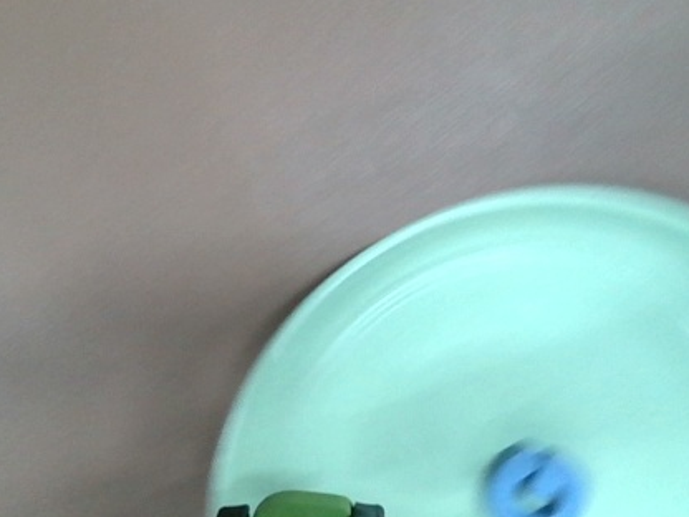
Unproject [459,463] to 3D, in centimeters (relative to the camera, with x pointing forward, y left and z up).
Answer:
(20.2, -3.7, -6.6)

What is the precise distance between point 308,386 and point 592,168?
112mm

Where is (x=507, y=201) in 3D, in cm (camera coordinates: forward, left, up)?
(18.1, -4.6, 1.6)

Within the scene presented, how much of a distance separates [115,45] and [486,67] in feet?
0.374

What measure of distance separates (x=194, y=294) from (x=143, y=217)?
0.029 m

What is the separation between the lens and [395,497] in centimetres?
20.2

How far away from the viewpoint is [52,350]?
203 millimetres

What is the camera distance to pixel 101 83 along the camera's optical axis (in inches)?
7.90

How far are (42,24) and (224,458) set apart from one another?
14.3 centimetres

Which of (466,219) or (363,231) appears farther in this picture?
(363,231)

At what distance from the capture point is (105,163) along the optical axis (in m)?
0.202

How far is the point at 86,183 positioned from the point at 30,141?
21mm

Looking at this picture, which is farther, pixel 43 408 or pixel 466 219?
pixel 43 408

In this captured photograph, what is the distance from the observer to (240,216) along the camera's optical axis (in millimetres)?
203

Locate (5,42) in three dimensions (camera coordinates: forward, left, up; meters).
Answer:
(0.200, 0.104, 0.066)

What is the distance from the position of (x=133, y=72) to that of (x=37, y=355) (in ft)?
0.310

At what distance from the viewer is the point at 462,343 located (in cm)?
20.0

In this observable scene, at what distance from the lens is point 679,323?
200mm

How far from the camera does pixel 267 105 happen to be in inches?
7.94

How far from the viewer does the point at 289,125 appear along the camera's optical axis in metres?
0.202
